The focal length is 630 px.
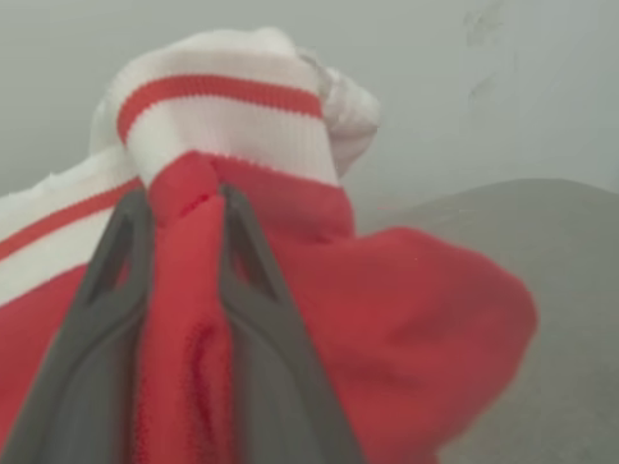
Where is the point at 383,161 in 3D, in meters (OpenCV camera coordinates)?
(0.084, -0.084, 0.751)

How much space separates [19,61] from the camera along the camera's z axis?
455mm

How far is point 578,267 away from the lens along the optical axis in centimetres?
51.5

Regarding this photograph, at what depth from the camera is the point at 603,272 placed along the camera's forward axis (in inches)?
20.23

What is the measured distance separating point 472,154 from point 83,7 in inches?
21.53

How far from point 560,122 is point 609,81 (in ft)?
0.324

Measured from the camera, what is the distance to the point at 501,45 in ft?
2.522

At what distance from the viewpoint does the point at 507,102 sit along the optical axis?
2.715ft

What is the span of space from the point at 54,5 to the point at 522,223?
1.404 feet

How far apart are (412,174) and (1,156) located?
0.487 metres

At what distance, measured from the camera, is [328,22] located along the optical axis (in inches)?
23.87

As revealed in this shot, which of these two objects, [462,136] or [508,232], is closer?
[508,232]

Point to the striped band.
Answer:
(225, 114)

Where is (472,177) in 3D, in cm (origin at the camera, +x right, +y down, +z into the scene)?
(21.1, -7.5, 86.4)

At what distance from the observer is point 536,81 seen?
2.762ft

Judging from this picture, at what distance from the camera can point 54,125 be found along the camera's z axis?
49.8 cm
